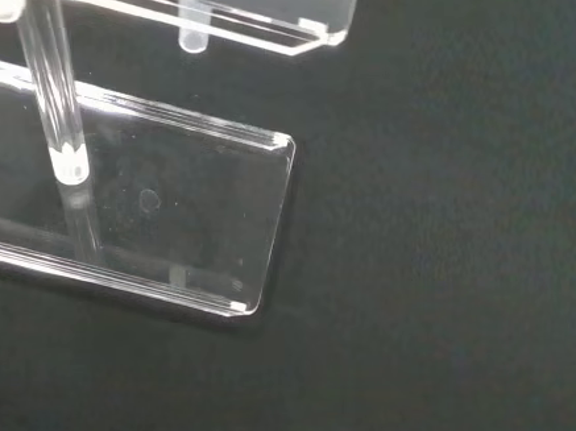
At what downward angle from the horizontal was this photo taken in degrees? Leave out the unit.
63
